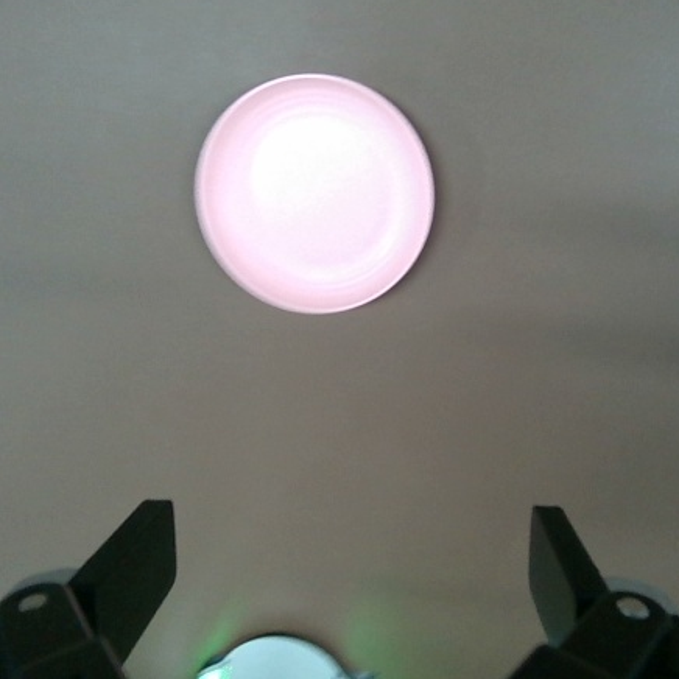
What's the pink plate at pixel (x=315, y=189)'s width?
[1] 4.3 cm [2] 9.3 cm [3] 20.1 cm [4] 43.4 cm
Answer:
3
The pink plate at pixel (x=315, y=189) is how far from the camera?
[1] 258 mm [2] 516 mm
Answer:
2
